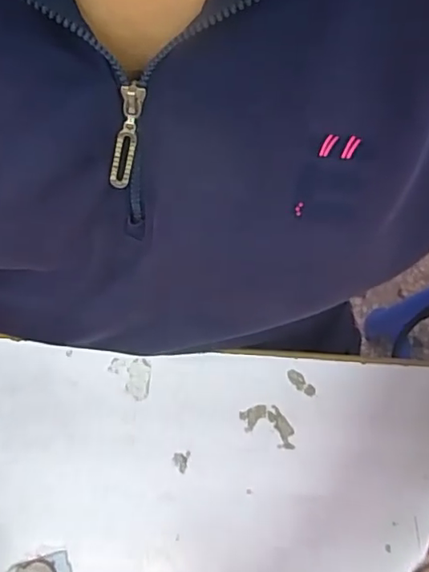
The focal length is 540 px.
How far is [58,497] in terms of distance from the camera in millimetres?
291

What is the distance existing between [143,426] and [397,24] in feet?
0.773

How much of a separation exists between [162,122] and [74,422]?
182 millimetres

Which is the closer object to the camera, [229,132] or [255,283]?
[229,132]

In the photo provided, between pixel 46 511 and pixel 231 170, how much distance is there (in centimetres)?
20.4

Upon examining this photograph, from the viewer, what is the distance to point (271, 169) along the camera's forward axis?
0.199 metres

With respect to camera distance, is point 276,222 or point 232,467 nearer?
point 276,222

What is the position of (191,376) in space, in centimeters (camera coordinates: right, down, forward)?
(-1.4, 5.1, 31.7)

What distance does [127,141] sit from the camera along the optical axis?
0.209 metres

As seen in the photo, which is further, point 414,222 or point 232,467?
point 232,467

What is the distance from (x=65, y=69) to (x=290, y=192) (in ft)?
0.318

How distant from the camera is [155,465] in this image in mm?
301

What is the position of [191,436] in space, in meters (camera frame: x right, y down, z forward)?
(-0.014, 0.081, 0.308)

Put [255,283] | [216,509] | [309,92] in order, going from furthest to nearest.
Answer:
[216,509]
[255,283]
[309,92]

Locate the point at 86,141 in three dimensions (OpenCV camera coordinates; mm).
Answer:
(-51, -58, 206)

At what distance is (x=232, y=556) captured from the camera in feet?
0.957

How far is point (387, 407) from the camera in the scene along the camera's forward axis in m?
0.325

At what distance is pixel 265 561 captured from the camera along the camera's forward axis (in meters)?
0.292

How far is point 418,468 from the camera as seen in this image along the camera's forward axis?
0.315m

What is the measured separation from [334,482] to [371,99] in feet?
0.693

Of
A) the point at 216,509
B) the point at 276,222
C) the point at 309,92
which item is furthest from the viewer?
the point at 216,509

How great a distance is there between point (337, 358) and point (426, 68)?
196 mm

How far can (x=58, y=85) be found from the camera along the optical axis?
0.192 metres
